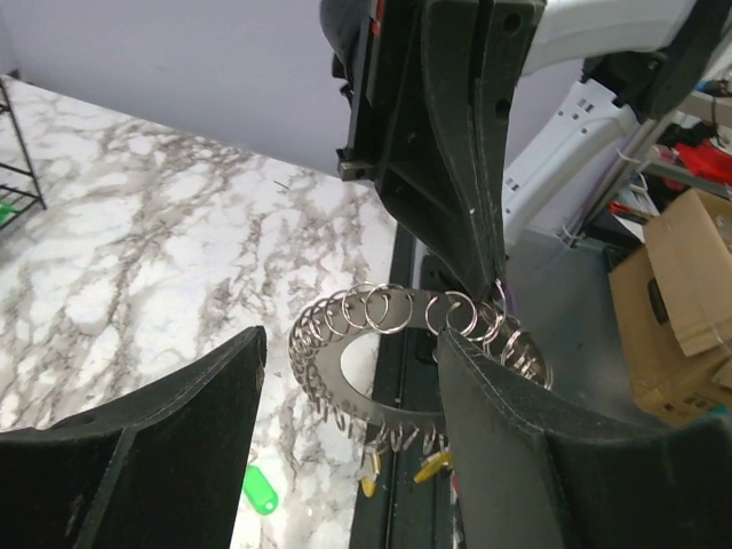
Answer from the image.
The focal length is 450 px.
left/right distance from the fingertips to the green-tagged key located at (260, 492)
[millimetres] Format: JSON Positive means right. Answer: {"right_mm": -94}
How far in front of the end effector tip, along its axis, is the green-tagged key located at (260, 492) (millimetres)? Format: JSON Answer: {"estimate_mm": 32}
